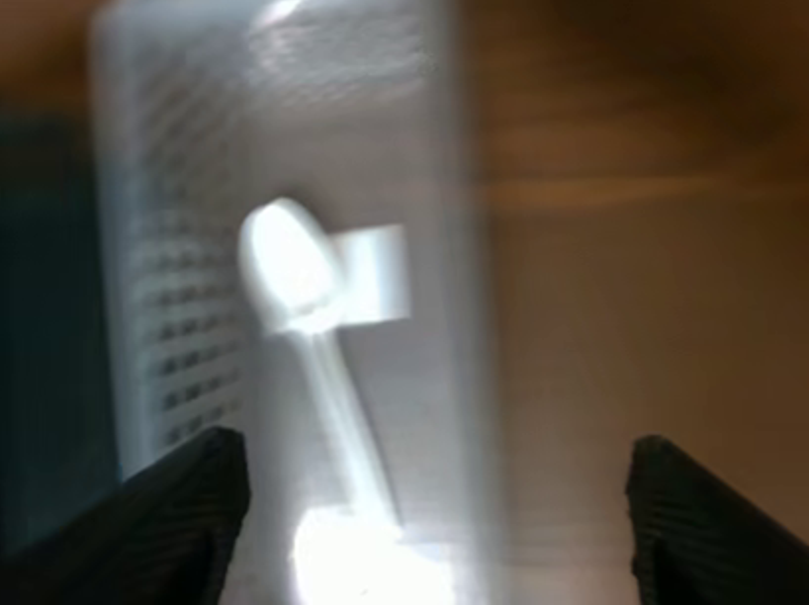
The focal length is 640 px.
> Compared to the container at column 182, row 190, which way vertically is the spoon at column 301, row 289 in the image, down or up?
down
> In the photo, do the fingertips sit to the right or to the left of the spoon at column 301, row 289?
right
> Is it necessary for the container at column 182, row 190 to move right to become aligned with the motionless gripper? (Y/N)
Y
